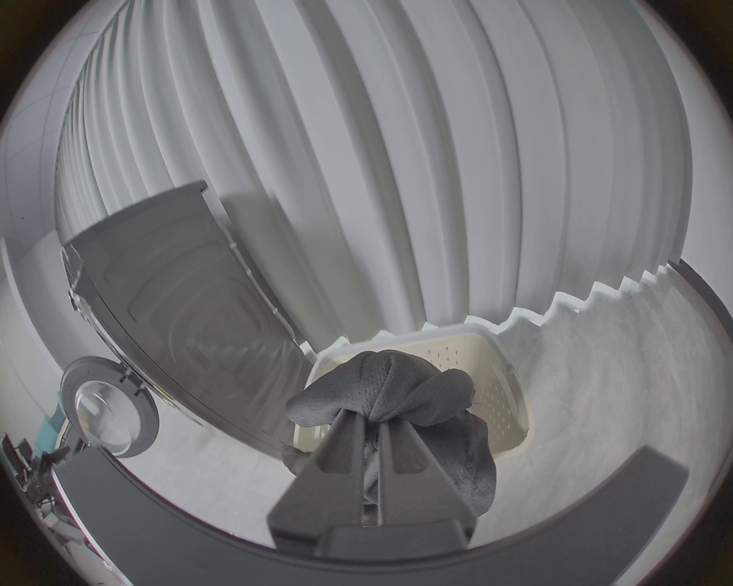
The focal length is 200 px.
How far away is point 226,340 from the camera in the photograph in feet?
1.450

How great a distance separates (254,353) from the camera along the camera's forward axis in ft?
1.705

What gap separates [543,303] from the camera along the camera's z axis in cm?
63.0

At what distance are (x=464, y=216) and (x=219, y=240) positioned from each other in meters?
0.722

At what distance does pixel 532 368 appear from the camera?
1.763ft

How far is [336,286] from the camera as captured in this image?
2.350ft

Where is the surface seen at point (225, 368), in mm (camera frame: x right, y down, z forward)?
(-359, 193, 418)

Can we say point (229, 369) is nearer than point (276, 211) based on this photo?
Yes

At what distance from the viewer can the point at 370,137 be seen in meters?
0.445

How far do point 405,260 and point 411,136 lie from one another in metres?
0.373

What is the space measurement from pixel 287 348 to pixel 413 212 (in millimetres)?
618

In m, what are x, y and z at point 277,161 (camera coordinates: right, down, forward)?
(-0.258, -0.378, 0.476)

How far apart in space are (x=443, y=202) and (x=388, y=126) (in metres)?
0.257

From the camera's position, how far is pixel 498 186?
44.7cm

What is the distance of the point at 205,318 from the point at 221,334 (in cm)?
6.0

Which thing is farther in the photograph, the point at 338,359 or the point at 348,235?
the point at 348,235

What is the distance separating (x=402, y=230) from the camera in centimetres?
60.7

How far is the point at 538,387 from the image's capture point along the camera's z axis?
1.566 feet

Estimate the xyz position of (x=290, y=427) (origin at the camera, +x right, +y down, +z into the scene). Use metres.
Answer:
(-0.261, 0.458, 0.565)

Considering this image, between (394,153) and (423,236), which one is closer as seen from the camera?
(394,153)

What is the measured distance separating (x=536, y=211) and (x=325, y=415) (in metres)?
0.755
